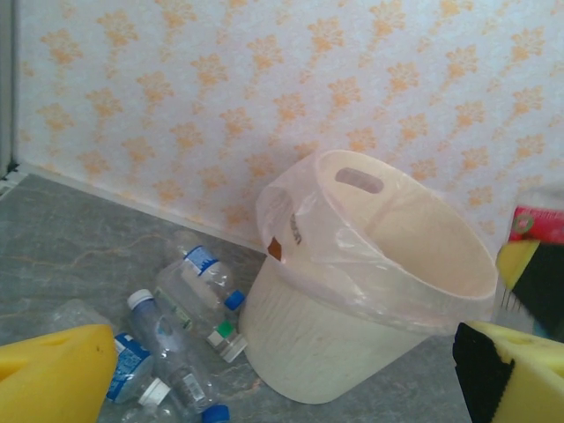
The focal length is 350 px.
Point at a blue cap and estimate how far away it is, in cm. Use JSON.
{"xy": [220, 409], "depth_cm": 41.1}
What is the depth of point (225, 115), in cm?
59.5
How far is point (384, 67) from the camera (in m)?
0.548
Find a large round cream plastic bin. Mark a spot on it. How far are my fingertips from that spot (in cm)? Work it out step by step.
Where the fingertips would meet: at (282, 340), depth: about 9.4 cm
Large round cream plastic bin: at (374, 273), depth: about 33.1 cm
Ahead = object depth - fingertip depth = 33.1 - 9.4 = 23.7 cm
Right of the fingertips: about 9.2 cm
Down from the fingertips: about 2.4 cm
Total distance = sqrt(ahead^2 + right^2 + down^2) = sqrt(23.7^2 + 9.2^2 + 2.4^2) = 25.5 cm
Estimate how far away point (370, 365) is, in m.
0.433
